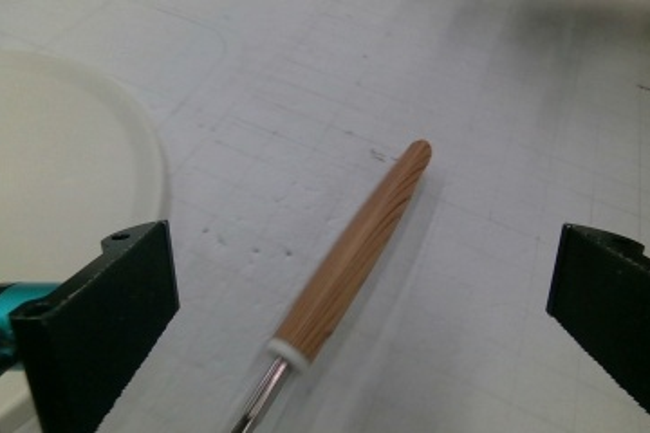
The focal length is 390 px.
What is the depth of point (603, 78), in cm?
26.1
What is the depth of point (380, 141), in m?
0.214
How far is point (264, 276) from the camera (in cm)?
16.7
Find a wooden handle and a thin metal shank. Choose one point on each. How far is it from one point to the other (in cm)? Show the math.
Wooden handle: at (322, 304), depth ≈ 14.2 cm
Thin metal shank: at (271, 383), depth ≈ 14.5 cm
Offset across the image ≈ 3.6 cm
Depth offset = 14.5 − 14.2 = 0.3 cm
Distance = √(offset across the image² + depth offset²) = √(3.6² + 0.3²) = 3.6 cm
